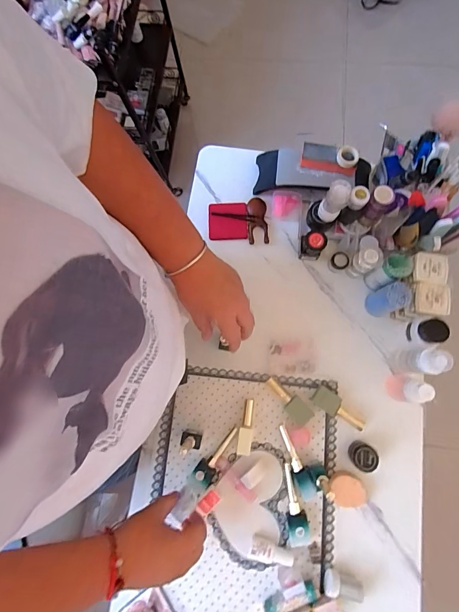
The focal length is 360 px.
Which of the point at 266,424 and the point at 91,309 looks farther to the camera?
the point at 266,424

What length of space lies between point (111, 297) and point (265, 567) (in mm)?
518

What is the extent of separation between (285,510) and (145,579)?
21.7 cm

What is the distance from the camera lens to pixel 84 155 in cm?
35.7

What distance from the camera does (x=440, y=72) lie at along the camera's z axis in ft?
4.826

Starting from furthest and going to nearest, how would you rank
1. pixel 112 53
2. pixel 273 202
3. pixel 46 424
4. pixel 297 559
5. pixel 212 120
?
pixel 212 120 > pixel 112 53 > pixel 273 202 > pixel 297 559 > pixel 46 424

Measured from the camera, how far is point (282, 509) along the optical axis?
58.9 centimetres

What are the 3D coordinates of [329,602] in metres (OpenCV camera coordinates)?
(0.142, 0.408, 0.554)

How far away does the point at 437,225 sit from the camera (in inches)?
18.42

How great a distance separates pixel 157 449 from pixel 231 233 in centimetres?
39.1

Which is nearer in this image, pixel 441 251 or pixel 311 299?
pixel 441 251

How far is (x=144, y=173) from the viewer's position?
16.48 inches

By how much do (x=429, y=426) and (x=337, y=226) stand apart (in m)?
1.045

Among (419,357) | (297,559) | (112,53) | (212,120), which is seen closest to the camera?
(419,357)

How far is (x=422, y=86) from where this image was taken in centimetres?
153.2

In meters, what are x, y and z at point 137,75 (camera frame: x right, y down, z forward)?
(-0.322, -0.814, 1.159)

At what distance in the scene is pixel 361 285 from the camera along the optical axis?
2.064 ft

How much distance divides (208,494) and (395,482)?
11.41 inches

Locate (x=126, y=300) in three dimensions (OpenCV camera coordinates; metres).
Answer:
(-0.085, -0.009, 0.298)

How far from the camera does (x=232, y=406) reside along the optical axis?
620mm

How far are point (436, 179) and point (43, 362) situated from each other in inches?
23.12

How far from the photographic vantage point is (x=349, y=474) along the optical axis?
585 mm

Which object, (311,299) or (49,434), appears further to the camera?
(311,299)
